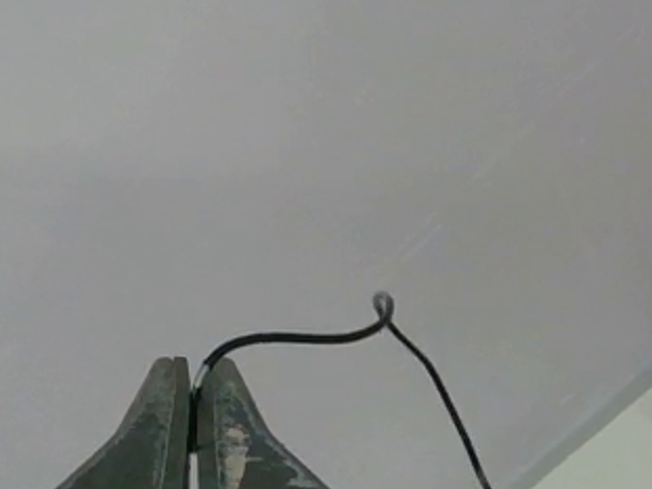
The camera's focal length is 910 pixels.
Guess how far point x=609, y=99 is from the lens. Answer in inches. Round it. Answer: 26 inches or so.
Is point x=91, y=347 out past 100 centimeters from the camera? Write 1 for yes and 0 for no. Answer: 0
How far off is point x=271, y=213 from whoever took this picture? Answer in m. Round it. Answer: It's about 0.62 meters away.
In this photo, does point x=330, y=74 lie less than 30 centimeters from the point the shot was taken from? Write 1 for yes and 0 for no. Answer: 0
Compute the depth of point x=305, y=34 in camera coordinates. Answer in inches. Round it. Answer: Somewhere near 23 inches.
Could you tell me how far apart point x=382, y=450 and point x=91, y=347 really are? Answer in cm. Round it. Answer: I'd say 25 centimeters.
